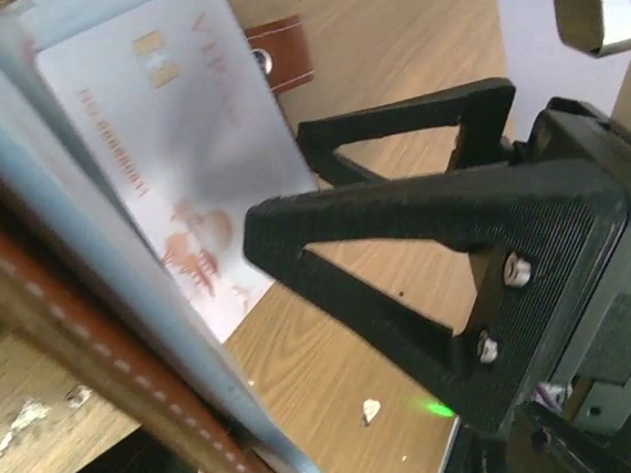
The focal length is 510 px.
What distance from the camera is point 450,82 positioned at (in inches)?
12.74

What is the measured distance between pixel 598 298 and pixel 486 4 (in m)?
0.35

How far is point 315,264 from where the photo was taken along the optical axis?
0.12 metres

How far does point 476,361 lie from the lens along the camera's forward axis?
114mm

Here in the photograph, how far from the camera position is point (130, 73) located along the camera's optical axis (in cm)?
11.7

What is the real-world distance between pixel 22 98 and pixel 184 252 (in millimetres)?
50

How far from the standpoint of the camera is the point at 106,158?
4.46 inches

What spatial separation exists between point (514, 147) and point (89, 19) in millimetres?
140

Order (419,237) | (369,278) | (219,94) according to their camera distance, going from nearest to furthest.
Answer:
1. (419,237)
2. (219,94)
3. (369,278)

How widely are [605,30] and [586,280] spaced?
6.4 cm

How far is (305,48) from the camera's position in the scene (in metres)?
0.19

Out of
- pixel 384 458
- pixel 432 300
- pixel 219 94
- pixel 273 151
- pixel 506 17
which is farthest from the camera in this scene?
pixel 506 17

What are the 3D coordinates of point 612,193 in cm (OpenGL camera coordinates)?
(5.5, 0.8, -9.0)

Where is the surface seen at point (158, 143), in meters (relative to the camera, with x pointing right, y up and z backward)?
(-0.037, 0.022, -0.124)

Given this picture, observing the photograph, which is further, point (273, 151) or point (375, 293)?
point (273, 151)

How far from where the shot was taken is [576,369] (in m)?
0.11

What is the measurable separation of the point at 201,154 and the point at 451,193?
2.66 inches

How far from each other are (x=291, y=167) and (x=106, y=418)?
9.2cm

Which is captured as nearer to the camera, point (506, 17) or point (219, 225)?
point (219, 225)

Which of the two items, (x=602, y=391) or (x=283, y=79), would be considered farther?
(x=283, y=79)

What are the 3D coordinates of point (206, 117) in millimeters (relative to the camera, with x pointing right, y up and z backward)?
(-29, 31, -136)

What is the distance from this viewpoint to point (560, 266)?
96 millimetres

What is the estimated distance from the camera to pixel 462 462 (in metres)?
0.35
